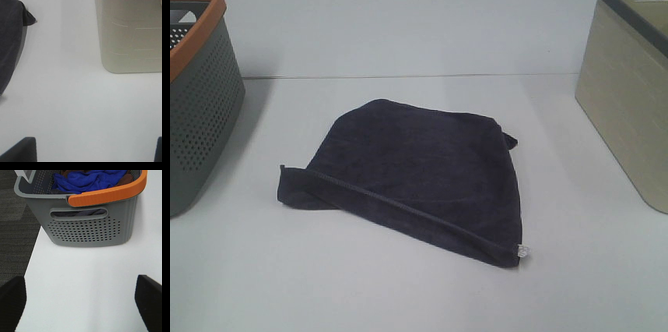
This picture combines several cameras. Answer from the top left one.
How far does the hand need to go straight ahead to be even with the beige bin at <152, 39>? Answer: 26.7 cm.
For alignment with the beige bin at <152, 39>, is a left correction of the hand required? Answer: No.
